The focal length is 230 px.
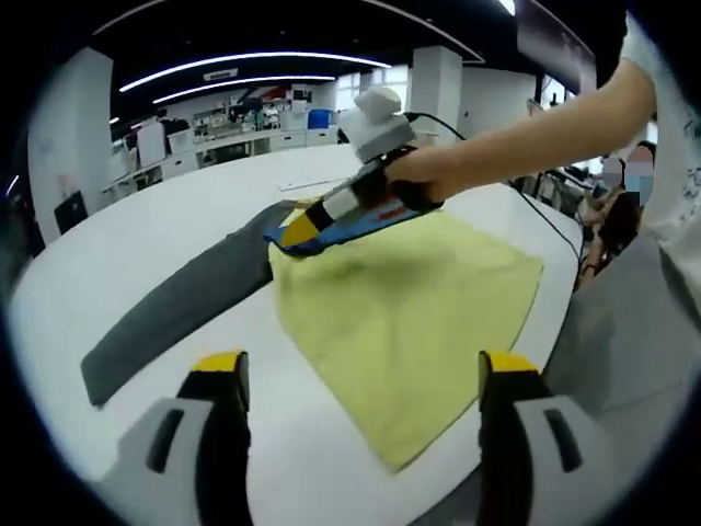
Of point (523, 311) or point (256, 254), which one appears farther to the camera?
point (256, 254)

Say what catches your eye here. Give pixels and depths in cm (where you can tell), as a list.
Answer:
- counter (142, 237)
- garment (406, 296): 24.5 cm

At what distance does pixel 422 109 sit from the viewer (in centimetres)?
372.1

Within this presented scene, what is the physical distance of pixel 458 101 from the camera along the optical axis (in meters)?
3.566

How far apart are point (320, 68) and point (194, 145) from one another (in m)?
5.386

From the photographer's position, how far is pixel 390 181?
0.235 m

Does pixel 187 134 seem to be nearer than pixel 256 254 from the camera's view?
No

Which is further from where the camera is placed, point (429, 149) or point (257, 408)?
point (429, 149)

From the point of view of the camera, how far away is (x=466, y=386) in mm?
158

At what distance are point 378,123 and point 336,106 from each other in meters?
7.268

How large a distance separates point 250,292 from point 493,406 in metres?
0.249

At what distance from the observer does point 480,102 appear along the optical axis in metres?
3.667

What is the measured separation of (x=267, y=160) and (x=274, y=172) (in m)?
0.229

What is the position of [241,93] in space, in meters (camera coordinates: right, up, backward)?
(-3.282, 4.502, -4.494)

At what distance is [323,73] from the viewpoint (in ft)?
16.762

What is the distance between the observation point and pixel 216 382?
0.233ft

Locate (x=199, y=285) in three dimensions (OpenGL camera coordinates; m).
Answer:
(-0.202, -0.034, -0.237)

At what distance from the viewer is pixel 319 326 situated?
208 mm
